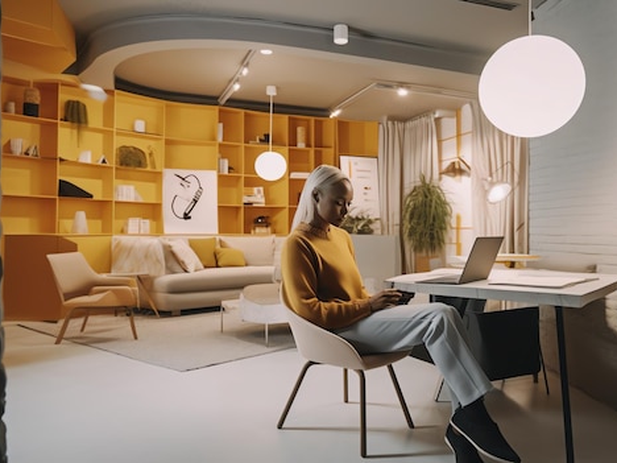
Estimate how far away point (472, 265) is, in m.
2.182
